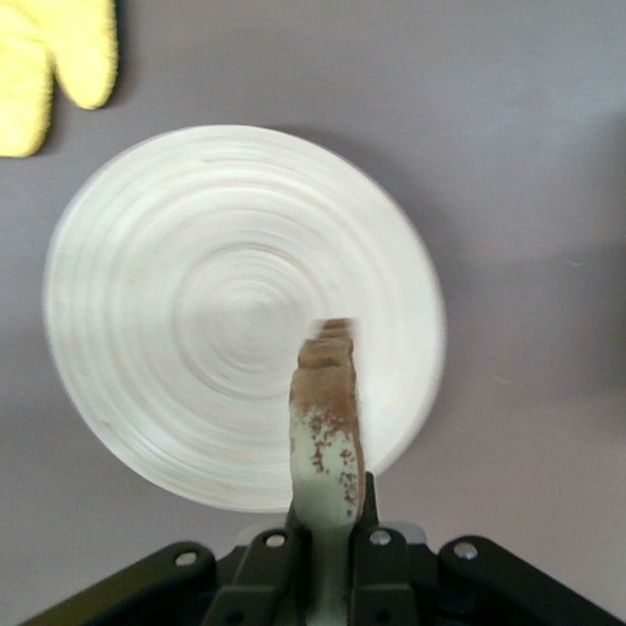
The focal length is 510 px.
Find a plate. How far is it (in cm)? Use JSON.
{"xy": [204, 253], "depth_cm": 38.8}
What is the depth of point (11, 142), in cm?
37.4
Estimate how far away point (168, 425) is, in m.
0.421
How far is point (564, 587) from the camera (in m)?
0.099
